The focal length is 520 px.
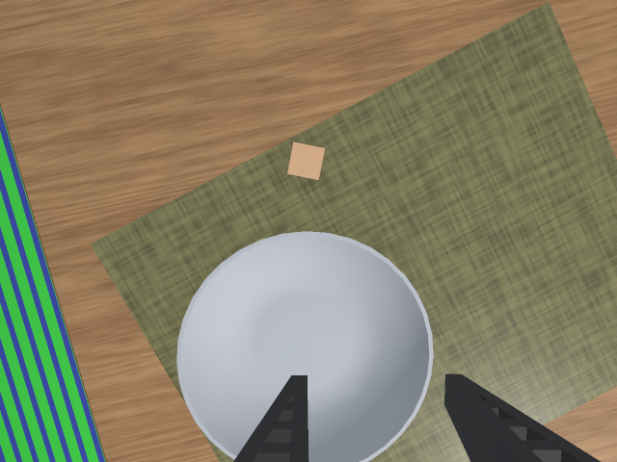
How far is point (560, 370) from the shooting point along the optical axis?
1.390 feet

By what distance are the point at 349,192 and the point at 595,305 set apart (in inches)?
8.76

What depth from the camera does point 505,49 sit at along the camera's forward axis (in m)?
0.39

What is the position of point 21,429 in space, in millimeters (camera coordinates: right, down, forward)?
(-704, 488, 1264)

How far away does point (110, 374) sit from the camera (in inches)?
15.90

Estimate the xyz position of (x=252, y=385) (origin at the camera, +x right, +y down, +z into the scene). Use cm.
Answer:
(-4.4, 12.1, 40.3)

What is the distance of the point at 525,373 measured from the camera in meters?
0.42

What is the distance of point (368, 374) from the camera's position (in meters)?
0.41

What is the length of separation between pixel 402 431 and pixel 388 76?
265 mm

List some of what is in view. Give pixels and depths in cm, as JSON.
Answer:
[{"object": "bowl", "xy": [312, 331], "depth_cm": 40.3}, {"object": "block", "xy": [306, 161], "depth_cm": 36.9}]

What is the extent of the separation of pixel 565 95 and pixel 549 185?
0.228 feet

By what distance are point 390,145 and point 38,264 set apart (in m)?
1.09

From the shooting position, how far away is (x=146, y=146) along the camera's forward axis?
38.5 centimetres

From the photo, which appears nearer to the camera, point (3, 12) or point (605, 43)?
point (3, 12)

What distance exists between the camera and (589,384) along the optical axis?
42.7 centimetres

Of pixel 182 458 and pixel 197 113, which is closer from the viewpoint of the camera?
pixel 197 113

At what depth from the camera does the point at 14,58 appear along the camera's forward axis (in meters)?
0.37
